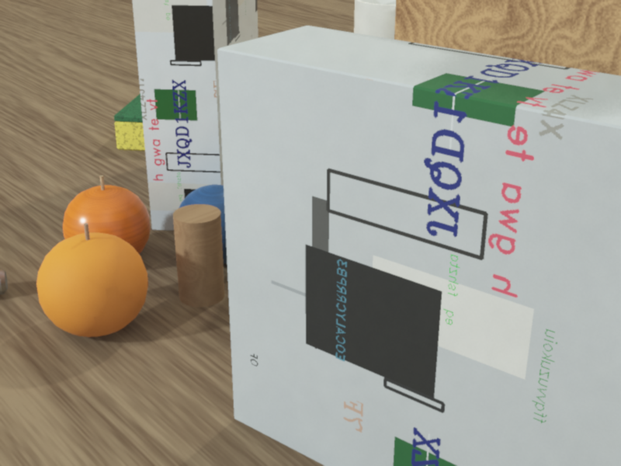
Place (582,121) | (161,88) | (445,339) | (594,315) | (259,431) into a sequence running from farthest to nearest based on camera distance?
(161,88) > (259,431) > (445,339) > (594,315) > (582,121)

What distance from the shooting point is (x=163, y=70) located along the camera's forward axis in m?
0.61

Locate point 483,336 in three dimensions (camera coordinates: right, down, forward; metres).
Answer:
(0.067, 0.040, 0.329)

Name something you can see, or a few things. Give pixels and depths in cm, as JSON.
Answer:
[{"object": "cylinder", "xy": [199, 255], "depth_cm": 54.0}]

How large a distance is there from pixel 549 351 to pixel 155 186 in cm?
40.0

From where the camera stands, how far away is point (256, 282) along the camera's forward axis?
40.2 centimetres

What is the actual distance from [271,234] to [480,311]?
105mm

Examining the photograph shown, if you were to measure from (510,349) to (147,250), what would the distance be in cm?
36.7

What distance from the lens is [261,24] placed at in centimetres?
138.1

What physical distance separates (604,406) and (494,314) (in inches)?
1.98

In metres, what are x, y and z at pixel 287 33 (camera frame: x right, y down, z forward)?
(-0.011, -0.092, 0.394)

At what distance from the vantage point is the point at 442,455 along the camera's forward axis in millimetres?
364

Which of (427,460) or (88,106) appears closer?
(427,460)

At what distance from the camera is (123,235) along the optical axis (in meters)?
0.58

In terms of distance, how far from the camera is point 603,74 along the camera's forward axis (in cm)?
32.7

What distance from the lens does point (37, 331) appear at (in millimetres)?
529

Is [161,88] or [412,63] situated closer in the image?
[412,63]

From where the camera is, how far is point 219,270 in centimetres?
55.4
